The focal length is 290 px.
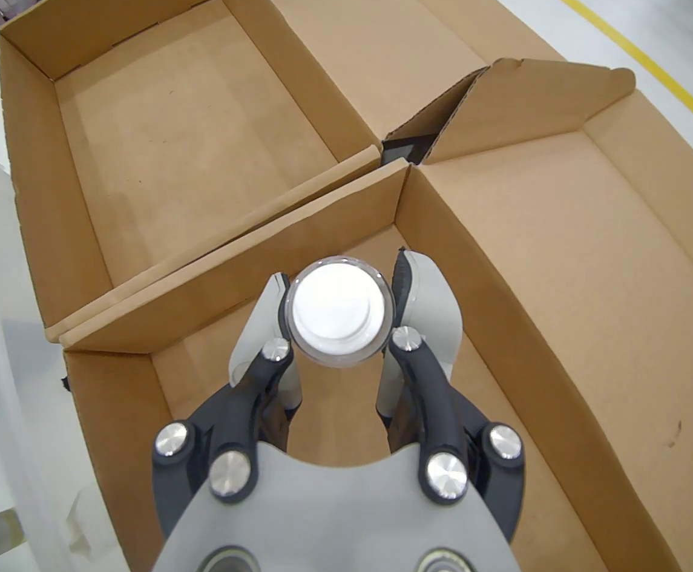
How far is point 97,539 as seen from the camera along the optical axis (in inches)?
7.33

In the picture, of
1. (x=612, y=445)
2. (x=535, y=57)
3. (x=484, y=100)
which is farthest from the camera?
(x=535, y=57)

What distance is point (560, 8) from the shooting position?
1.077m

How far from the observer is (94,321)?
0.483 feet

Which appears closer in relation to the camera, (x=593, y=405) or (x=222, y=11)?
(x=593, y=405)

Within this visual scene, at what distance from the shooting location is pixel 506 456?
0.215 feet

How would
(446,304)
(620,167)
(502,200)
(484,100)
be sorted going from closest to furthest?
(446,304) → (484,100) → (502,200) → (620,167)

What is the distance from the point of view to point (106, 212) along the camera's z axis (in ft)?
0.773

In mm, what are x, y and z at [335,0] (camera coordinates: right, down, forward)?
(-10, -239, 222)

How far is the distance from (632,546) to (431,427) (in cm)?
18.0

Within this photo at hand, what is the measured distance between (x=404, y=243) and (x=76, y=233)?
0.245 metres

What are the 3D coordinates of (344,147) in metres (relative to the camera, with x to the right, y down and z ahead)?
(-0.003, -0.101, 0.207)

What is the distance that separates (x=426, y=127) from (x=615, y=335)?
0.152 m

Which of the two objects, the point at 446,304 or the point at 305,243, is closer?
the point at 446,304

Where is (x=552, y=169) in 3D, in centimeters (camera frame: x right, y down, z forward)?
(14.6, -8.3, 19.2)

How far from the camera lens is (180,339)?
20.8cm

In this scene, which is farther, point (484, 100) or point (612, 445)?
point (484, 100)

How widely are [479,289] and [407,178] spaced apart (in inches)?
3.00

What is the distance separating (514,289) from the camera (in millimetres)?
137

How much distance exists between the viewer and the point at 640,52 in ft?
3.351

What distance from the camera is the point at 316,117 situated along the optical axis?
0.736 feet

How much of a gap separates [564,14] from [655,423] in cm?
174.1

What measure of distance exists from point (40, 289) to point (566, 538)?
347 mm
